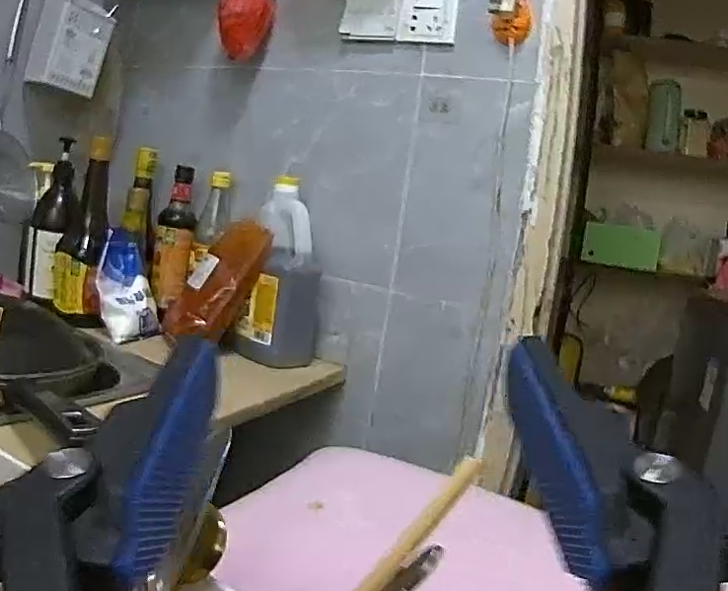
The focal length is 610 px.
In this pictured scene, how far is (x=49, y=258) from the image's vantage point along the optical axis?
0.803 m

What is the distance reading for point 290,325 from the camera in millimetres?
806

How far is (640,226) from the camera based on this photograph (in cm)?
189.6

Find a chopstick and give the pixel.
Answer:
(380,576)

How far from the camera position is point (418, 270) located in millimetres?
815

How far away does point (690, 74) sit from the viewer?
1.774m

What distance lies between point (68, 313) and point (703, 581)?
0.854 m

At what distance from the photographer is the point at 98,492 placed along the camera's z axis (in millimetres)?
76

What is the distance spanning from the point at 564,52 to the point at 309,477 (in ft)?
1.997

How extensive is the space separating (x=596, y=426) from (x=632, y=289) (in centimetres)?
196.4

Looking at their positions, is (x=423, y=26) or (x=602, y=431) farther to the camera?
(x=423, y=26)

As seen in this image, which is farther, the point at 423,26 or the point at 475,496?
the point at 423,26

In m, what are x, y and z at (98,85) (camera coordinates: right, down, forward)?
(-0.473, -0.357, 0.952)

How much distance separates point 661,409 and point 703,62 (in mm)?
1178

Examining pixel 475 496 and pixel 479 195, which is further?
pixel 479 195

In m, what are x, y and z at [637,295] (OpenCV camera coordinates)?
(0.900, 0.026, 1.866)

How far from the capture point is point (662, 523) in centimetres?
6.8

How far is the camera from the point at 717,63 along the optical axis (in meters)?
1.711
